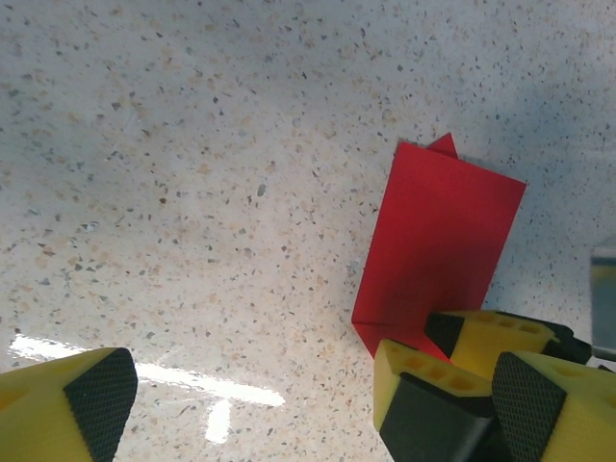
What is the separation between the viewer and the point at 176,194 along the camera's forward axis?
152mm

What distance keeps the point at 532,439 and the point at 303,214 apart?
122 millimetres

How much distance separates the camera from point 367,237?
19.5 centimetres

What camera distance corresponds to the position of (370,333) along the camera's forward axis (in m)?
0.208

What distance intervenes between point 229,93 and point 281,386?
14.2 centimetres

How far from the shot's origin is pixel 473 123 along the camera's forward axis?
21.0cm

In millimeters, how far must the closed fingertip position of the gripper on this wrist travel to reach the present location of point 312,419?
129

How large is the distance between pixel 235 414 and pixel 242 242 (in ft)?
0.284

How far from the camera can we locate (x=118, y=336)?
153 millimetres

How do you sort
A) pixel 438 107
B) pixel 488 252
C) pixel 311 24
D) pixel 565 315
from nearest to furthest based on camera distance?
pixel 311 24 < pixel 438 107 < pixel 488 252 < pixel 565 315

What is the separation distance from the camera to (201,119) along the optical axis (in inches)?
5.92

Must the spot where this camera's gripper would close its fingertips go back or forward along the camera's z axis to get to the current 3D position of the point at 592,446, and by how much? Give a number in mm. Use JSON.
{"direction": "back", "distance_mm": 31}

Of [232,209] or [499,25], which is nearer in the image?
[232,209]

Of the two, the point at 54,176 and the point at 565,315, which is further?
the point at 565,315

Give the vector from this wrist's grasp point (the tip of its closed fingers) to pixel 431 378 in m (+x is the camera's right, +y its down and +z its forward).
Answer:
(0.050, 0.027, 0.060)

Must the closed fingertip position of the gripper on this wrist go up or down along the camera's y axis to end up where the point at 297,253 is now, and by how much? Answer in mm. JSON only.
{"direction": "up", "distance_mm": 23}

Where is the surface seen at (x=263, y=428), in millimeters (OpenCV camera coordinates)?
(-23, 102, 191)

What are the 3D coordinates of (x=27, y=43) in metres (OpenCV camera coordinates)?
(-0.093, -0.062, 0.123)

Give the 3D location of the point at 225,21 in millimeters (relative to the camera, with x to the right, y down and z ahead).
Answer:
(-32, -82, 147)

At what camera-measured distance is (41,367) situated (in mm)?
78

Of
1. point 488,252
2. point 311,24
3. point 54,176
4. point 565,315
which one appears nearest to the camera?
point 54,176

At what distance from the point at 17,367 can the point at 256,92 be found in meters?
0.141

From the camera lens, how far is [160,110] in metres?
0.143

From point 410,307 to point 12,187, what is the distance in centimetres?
19.4

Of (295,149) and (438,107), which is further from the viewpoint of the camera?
(438,107)

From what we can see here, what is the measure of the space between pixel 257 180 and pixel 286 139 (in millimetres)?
23

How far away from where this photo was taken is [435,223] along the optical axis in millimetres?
212
